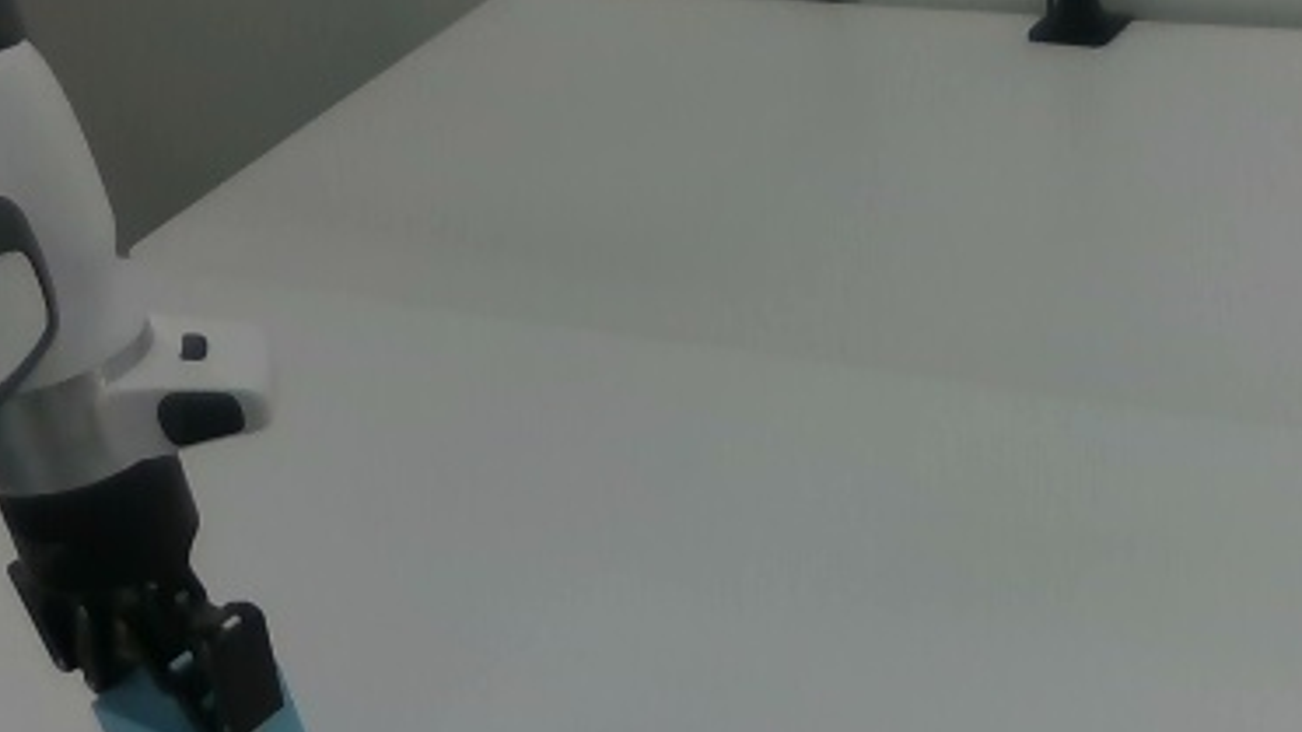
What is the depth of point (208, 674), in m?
0.900
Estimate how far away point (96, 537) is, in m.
0.871
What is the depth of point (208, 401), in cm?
85.5
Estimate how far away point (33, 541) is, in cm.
87.5
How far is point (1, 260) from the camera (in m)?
0.761
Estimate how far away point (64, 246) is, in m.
0.811
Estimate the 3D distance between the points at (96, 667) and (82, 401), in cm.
16.8
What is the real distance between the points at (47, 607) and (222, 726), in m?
0.114
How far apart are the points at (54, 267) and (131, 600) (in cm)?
16.5
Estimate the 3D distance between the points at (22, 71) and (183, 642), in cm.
26.1
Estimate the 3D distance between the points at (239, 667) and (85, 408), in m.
0.134
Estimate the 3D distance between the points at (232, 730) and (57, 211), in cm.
23.9
